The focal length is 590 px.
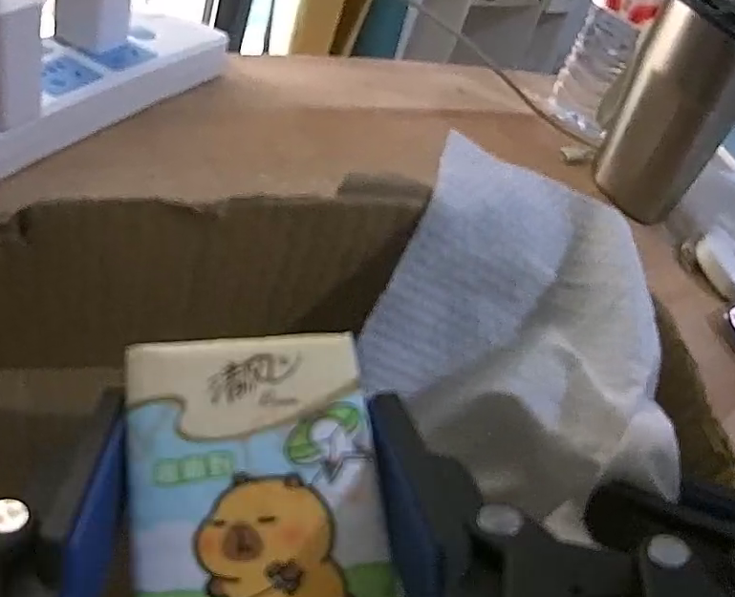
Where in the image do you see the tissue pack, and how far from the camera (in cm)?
[261, 496], 9.6 cm

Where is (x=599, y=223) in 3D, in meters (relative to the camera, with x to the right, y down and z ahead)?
(0.082, -0.024, 0.192)

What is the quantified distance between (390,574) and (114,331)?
4.37 inches

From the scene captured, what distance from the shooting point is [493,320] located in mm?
182

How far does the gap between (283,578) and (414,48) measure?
1280 millimetres

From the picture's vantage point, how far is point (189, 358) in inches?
4.22

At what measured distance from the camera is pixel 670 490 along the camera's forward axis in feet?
0.449

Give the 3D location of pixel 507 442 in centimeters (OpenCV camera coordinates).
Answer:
(4.1, 4.0, 16.0)

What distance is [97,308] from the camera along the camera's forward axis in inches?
6.00

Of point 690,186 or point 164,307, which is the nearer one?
point 164,307

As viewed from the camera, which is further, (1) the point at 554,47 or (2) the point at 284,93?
(1) the point at 554,47

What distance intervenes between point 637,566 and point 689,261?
36.0 centimetres

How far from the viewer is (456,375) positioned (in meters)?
0.178

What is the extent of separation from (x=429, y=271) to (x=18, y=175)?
0.619 ft

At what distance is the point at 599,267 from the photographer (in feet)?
0.601

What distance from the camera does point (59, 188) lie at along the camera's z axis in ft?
0.761

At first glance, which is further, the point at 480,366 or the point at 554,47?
the point at 554,47

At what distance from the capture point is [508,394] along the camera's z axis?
0.159 meters
